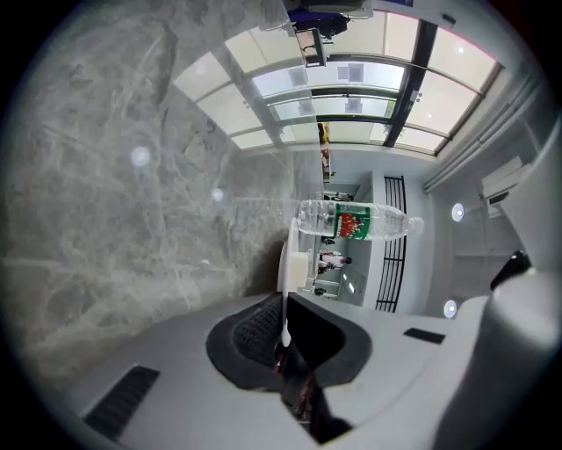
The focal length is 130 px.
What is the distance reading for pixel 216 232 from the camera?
8.4 cm

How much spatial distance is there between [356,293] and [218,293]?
6.247 metres

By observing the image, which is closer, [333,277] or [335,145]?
[335,145]

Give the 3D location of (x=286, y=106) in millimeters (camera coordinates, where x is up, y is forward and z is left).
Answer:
(183, 165, -6)

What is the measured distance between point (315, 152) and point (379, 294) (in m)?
5.571

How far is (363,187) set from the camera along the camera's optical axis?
5.520 metres

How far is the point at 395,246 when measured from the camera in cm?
394.8

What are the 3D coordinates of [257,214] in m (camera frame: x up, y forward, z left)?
(0.011, 0.127, 0.025)

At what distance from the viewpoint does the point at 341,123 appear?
3.108m

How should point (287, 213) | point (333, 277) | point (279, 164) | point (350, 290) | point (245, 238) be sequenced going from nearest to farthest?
1. point (245, 238)
2. point (279, 164)
3. point (287, 213)
4. point (350, 290)
5. point (333, 277)

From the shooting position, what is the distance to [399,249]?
152.66 inches

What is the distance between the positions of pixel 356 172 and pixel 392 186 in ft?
5.128

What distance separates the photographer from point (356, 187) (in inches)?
226.69

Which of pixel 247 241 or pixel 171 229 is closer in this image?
pixel 171 229

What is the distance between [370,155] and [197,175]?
5141 mm

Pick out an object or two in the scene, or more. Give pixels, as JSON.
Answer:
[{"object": "water bottle", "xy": [390, 223]}]

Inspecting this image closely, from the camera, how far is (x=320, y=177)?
0.693m

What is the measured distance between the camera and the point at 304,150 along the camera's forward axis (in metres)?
0.286
